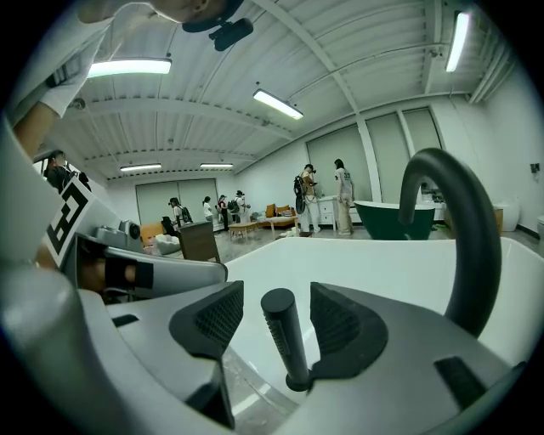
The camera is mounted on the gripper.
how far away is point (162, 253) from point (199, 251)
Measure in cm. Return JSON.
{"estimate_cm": 259}
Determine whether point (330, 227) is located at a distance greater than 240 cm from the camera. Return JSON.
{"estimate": true}
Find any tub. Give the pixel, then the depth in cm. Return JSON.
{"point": [382, 273], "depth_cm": 45}
